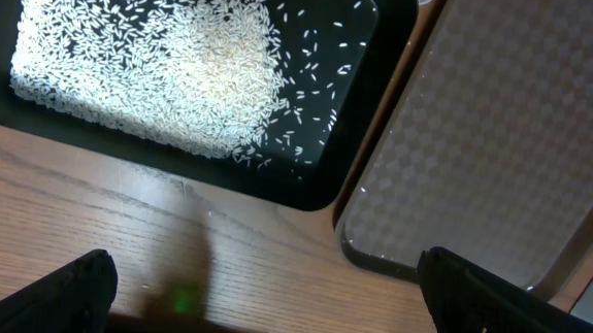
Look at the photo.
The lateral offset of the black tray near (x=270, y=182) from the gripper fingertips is 0.5 centimetres right.
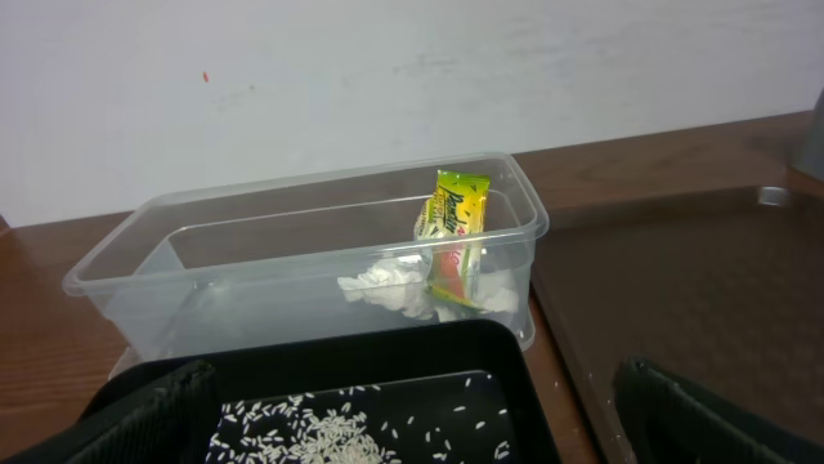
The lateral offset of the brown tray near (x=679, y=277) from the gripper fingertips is 22.3 centimetres right.
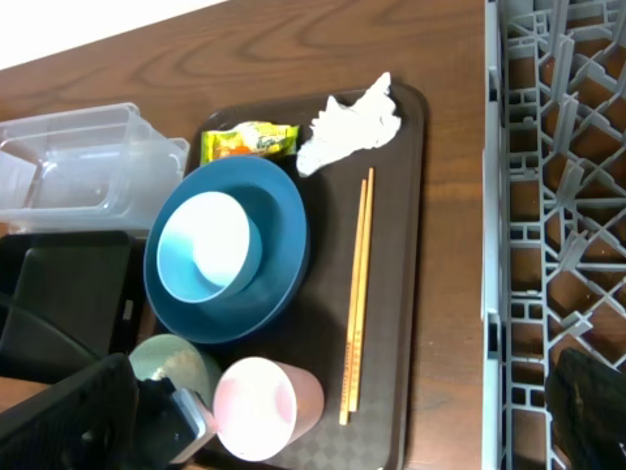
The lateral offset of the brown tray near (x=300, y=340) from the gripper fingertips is 3.7 centimetres left.
